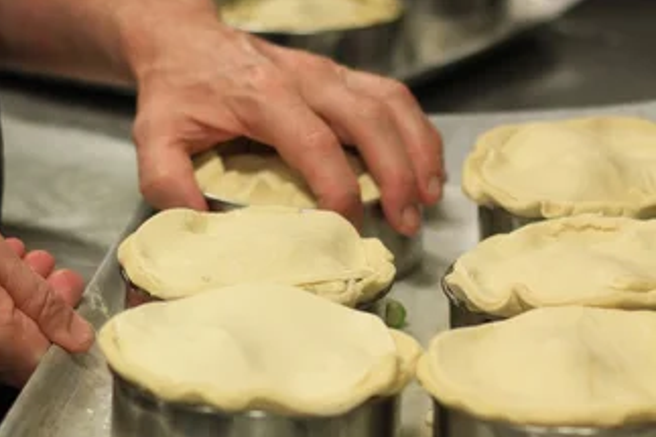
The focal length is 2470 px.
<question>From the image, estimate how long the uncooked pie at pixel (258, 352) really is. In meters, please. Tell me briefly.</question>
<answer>Measured end to end, the uncooked pie at pixel (258, 352) is approximately 0.113 metres.</answer>
